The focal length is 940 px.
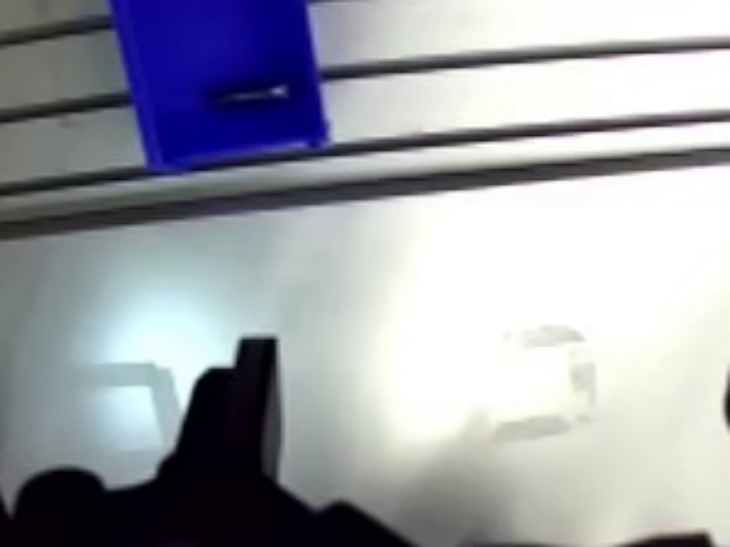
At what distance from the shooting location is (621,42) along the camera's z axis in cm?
56.4

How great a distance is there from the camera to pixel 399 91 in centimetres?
57.1

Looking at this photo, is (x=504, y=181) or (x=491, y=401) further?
(x=491, y=401)

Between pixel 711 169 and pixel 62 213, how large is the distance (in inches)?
16.98

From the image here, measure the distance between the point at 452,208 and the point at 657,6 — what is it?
18.5cm

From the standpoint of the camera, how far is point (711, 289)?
0.634 metres

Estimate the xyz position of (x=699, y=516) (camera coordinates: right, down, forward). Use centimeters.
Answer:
(28.2, 20.5, 73.6)

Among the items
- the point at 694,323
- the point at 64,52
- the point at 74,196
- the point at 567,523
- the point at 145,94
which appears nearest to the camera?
the point at 145,94

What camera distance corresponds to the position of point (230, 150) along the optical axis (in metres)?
0.541

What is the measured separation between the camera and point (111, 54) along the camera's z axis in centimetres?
54.9

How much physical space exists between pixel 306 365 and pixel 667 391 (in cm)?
26.9

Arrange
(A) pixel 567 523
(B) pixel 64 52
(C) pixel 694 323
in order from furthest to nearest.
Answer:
(A) pixel 567 523, (C) pixel 694 323, (B) pixel 64 52

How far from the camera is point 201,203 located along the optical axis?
0.595 m

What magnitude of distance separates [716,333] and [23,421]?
518 mm

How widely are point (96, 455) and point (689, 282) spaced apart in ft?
1.482

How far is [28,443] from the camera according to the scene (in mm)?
667

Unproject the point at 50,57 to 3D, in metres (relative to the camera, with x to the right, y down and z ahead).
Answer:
(-0.195, -0.133, 0.547)

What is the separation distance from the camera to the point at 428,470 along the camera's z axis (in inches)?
27.27

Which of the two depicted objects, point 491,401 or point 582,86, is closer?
point 582,86

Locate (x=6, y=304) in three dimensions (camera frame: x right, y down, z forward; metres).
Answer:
(-0.246, 0.022, 0.611)

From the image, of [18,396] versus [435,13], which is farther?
[18,396]

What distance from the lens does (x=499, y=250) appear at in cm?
61.0

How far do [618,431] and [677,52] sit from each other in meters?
0.287
